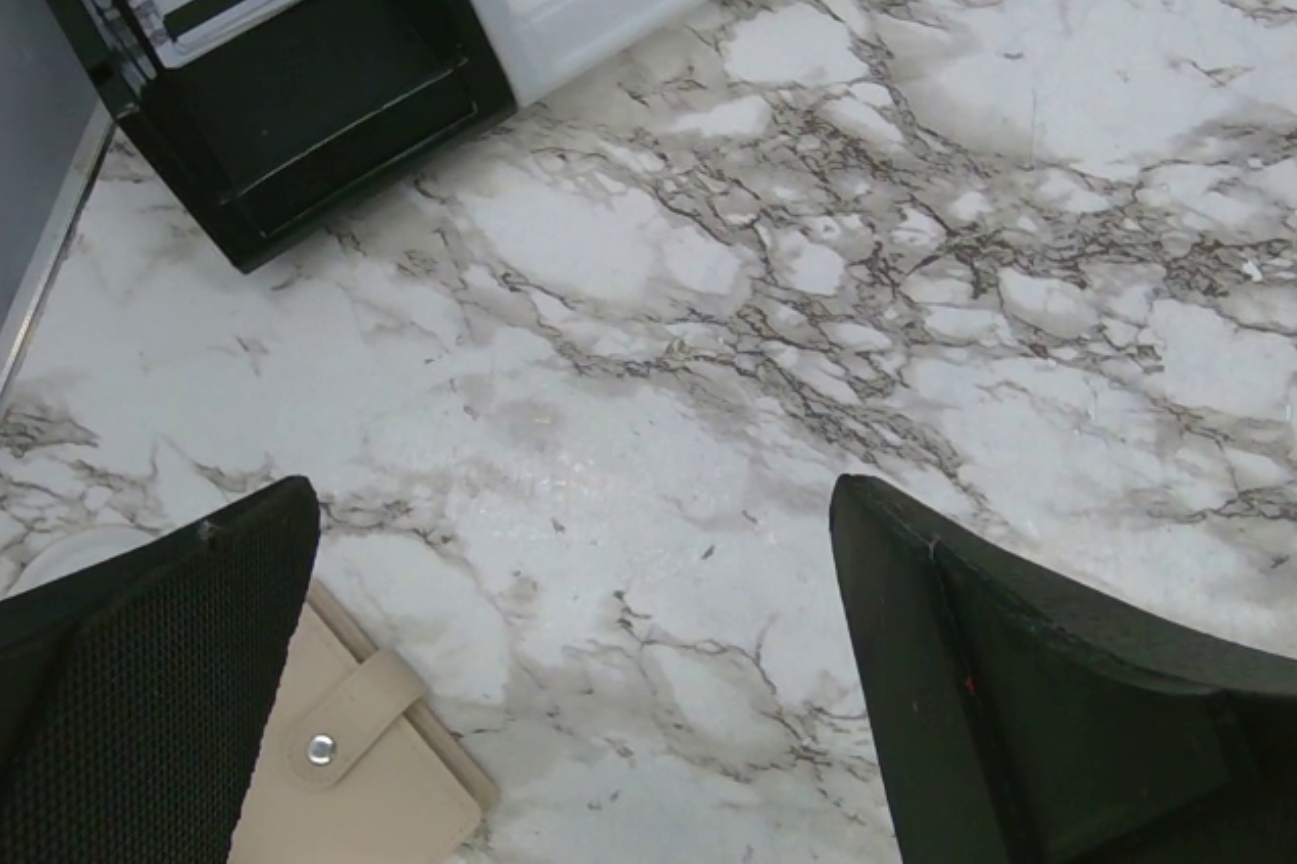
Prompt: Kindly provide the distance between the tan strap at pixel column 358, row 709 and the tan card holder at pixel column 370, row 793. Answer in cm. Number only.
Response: 2.7

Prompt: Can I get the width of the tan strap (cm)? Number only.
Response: 2.2

